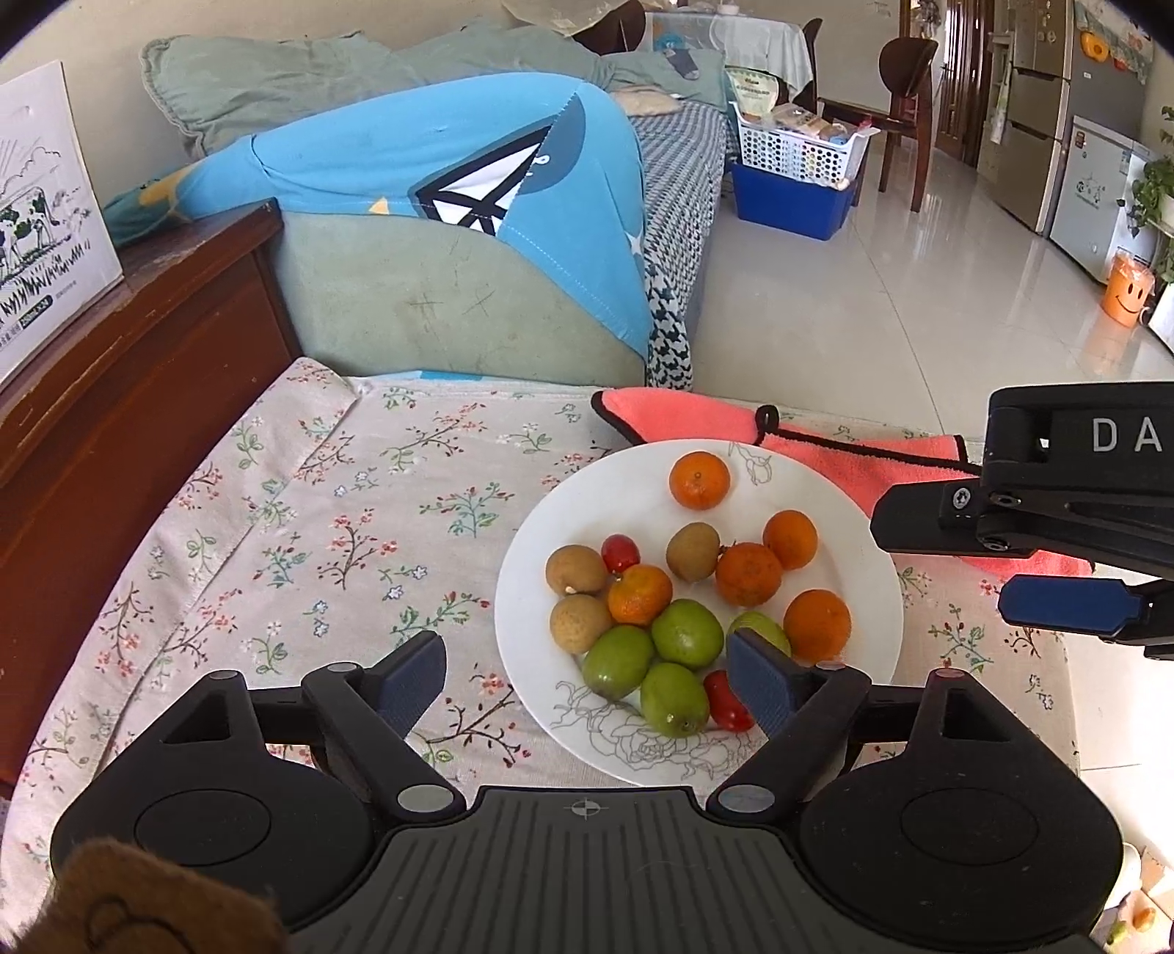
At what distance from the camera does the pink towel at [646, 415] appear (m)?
0.343 metres

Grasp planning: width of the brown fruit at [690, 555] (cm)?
2.5 centimetres

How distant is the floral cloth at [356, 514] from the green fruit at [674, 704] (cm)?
23.4 centimetres

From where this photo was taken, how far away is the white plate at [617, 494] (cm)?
31.2 centimetres

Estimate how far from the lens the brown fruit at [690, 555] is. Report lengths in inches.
10.4 inches

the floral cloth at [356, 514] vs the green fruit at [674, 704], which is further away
The floral cloth

